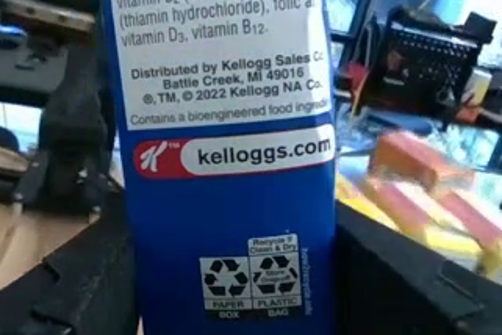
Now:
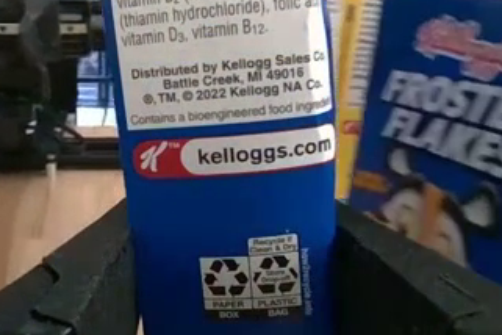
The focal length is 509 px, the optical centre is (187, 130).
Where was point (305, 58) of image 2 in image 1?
moved
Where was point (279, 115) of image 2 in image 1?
moved
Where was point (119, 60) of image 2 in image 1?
moved
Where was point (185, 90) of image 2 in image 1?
moved
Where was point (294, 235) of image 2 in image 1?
moved
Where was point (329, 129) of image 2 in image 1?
moved
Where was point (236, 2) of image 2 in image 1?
moved
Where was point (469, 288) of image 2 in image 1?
on the gripper
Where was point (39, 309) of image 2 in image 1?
on the gripper
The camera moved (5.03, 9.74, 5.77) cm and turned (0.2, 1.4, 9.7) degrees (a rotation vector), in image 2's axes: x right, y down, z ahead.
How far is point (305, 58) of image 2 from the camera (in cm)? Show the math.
In image 1: it moved, so can't triangulate
Depth by eye ≈ 8.1 cm
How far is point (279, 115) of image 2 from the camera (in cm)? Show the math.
In image 1: it moved, so can't triangulate
Depth by eye ≈ 8.2 cm
